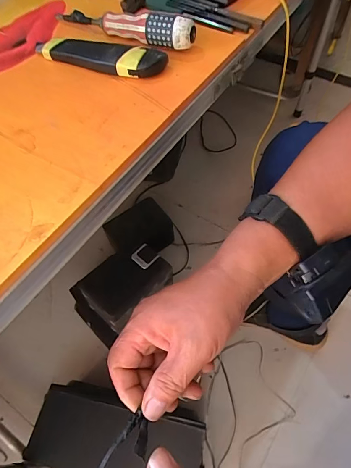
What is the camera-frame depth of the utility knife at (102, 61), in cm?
36.0
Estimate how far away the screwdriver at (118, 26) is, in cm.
37.8
